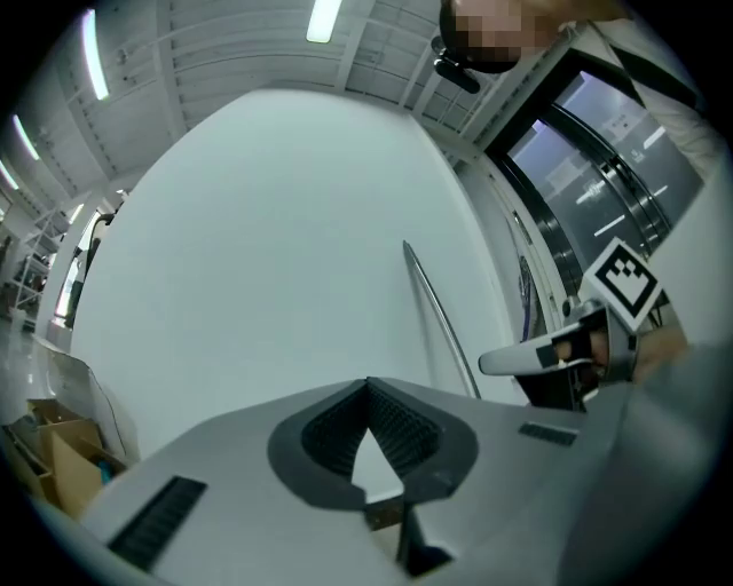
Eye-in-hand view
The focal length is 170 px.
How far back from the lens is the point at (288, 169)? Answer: roughly 44.5 centimetres
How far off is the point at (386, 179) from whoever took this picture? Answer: roughly 58.1 centimetres
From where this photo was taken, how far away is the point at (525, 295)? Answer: roughly 134.5 centimetres
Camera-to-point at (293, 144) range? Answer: roughly 51.2 centimetres
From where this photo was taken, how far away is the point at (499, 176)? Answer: roughly 139.9 centimetres
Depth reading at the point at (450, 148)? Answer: roughly 147.4 centimetres
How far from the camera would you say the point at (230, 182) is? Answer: roughly 36.3 centimetres
